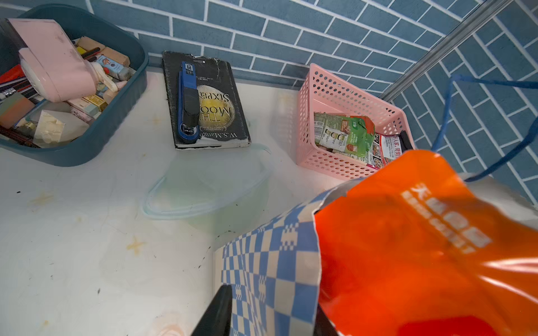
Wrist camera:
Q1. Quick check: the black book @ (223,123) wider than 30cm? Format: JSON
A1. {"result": false}

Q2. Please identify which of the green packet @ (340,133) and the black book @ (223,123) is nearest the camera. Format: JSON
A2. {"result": "black book"}

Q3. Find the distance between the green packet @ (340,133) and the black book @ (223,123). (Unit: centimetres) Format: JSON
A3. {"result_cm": 29.2}

